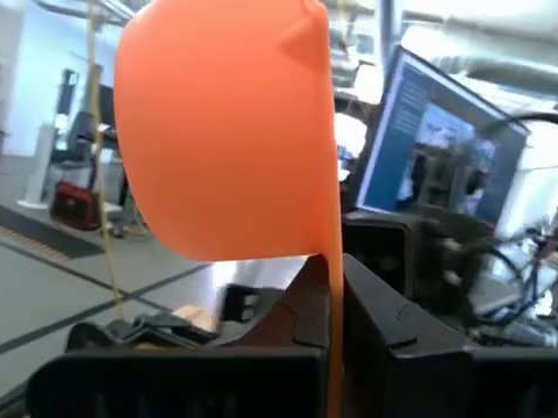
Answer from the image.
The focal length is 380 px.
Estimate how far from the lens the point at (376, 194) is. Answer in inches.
36.6
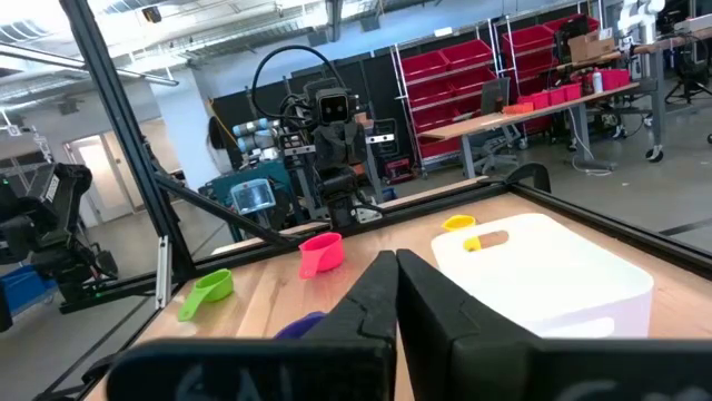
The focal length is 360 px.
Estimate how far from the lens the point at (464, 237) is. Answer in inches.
17.0
